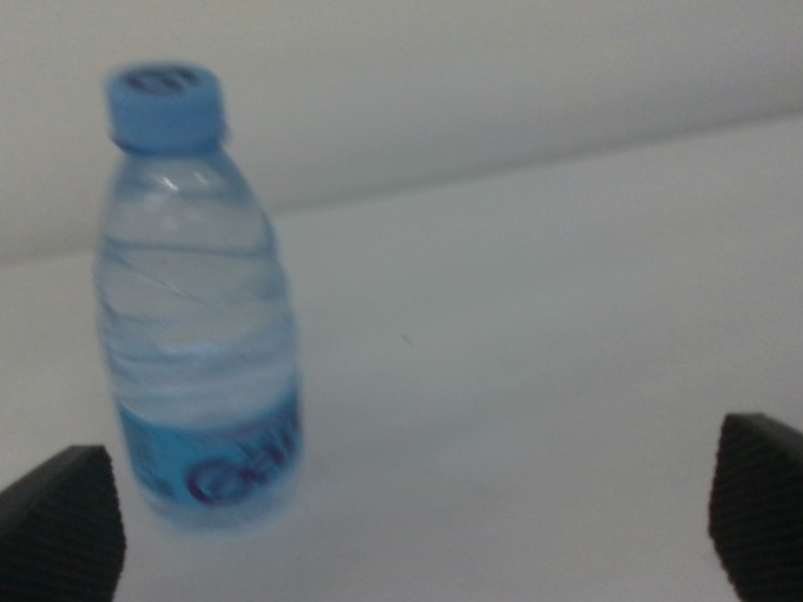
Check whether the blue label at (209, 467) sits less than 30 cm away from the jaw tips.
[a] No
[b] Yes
[b] Yes

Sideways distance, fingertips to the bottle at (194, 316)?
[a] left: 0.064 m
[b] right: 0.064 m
[a] left: 0.064 m

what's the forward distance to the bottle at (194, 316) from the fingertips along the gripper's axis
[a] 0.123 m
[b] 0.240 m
[a] 0.123 m

